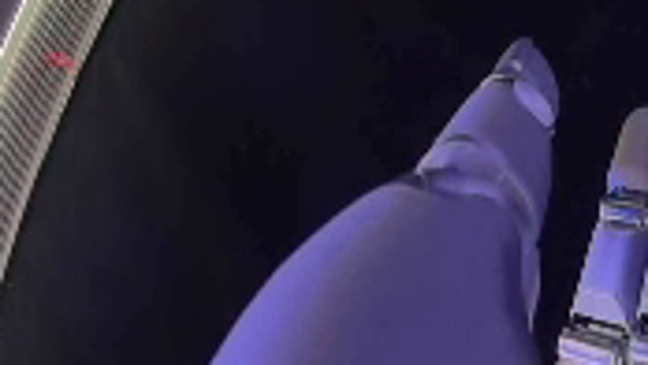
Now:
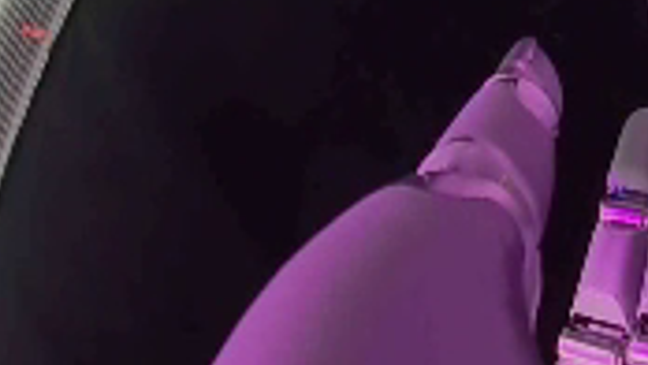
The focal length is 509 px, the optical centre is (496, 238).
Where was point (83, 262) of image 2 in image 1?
[107, 292]
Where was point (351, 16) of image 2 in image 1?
[378, 55]
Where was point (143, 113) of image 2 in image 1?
[168, 145]
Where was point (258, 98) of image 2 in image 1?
[284, 135]
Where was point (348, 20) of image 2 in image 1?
[375, 59]
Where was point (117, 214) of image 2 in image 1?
[141, 245]
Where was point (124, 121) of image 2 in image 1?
[149, 152]
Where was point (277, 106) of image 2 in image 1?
[303, 144]
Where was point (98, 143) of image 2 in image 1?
[123, 173]
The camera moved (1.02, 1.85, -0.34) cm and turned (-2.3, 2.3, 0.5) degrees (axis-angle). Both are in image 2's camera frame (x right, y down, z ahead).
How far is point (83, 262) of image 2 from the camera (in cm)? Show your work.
In image 1: (107, 292)
Lens distortion: too large to triangulate
Estimated depth: about 74.9 cm
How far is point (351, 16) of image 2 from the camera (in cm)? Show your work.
In image 1: (378, 55)
Lens distortion: too large to triangulate
Estimated depth: about 70.2 cm
